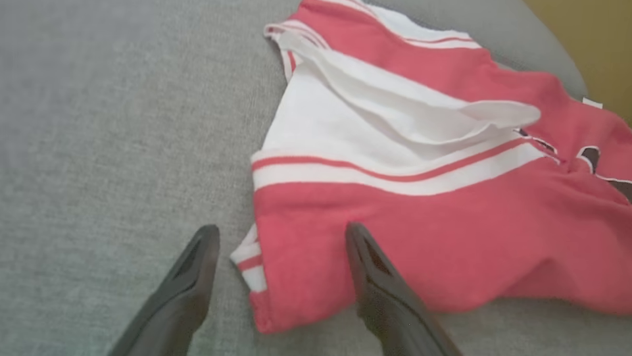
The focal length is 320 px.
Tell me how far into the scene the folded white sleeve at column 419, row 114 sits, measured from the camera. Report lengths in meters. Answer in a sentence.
Seen from the camera, the folded white sleeve at column 419, row 114 lies at a depth of 0.166 meters.

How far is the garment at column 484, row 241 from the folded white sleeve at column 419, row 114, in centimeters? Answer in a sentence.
The distance of the garment at column 484, row 241 from the folded white sleeve at column 419, row 114 is about 6.7 centimeters.

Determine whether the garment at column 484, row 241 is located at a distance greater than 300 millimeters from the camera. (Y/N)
N

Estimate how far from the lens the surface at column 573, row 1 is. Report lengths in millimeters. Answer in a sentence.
In this image, the depth of the surface at column 573, row 1 is roughly 794 millimeters.

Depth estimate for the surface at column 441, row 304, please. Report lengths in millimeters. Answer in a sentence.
The z-distance from the camera to the surface at column 441, row 304 is 118 millimeters.

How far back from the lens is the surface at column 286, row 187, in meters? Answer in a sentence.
The surface at column 286, row 187 has a depth from the camera of 0.117 meters.

